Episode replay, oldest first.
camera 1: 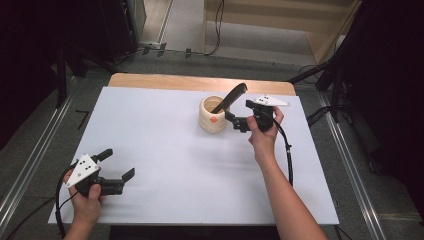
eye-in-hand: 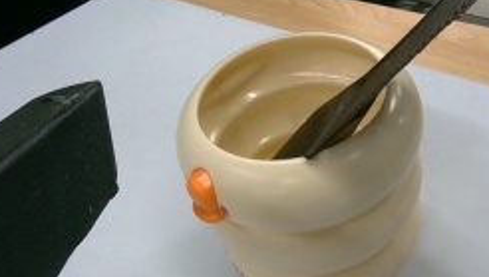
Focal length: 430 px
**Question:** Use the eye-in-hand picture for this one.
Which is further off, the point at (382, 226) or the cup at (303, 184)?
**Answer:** the point at (382, 226)

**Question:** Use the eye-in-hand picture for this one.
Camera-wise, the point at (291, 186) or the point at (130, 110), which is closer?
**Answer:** the point at (291, 186)

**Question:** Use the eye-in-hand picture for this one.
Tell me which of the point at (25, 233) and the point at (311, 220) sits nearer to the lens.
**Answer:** the point at (25, 233)

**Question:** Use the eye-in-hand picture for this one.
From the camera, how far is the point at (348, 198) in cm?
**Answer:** 14.9 centimetres

